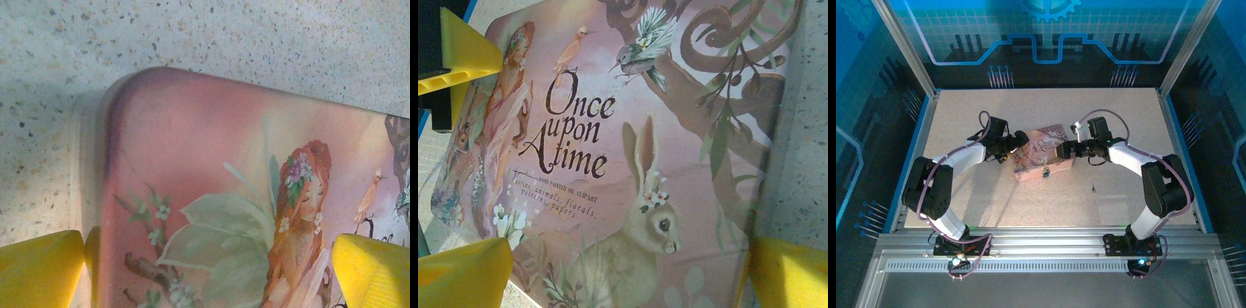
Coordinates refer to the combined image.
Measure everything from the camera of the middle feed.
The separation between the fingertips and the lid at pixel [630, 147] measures 4.1 cm.
